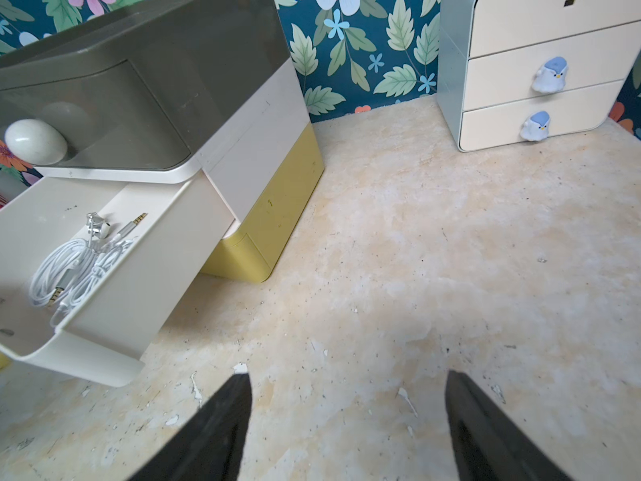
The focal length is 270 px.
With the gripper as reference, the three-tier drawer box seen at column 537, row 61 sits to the right.
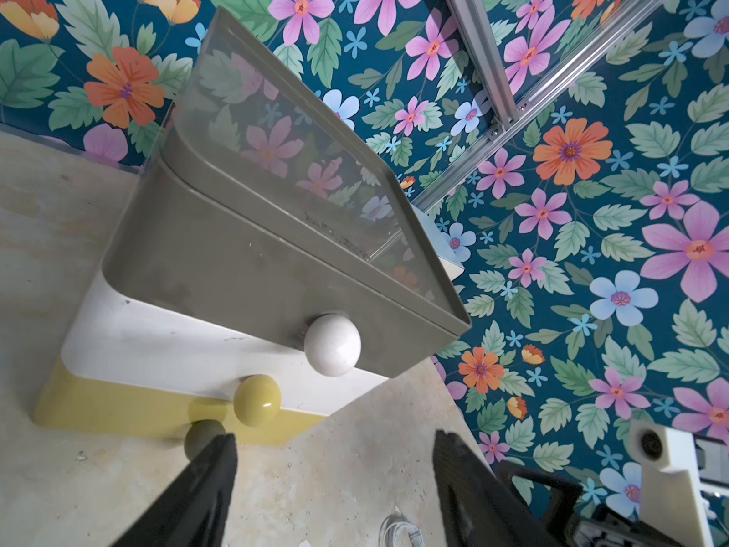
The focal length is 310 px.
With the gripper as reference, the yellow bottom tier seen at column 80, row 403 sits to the left.
